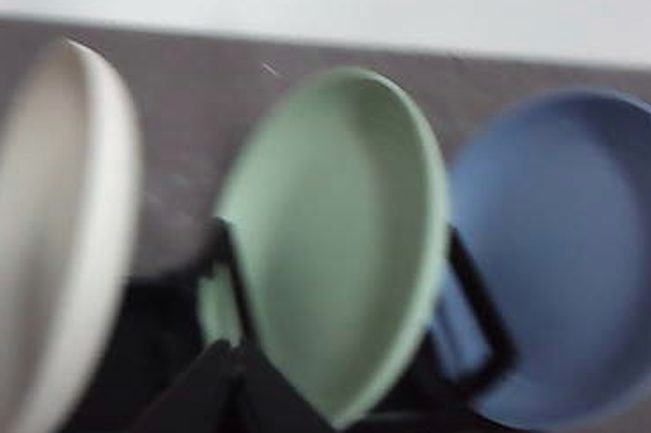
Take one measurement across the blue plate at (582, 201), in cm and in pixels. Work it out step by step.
Actual size ≈ 18.5 cm
Opposite edges: (571, 91), (609, 414)
Size in pixels = √((609 - 571)² + (414 - 91)²) = 325 px
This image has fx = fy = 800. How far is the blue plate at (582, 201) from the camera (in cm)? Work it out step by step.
Distance from the camera = focal length × actual size / size in pixels = 800 × 18.5 / 325 = 45.5 cm
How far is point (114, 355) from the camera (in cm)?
48.1
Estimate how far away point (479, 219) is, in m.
0.538
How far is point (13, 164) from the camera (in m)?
0.439
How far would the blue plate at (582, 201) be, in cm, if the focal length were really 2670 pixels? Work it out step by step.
Distance from the camera = focal length × actual size / size in pixels = 2670 × 18.5 / 325 = 152.0 cm
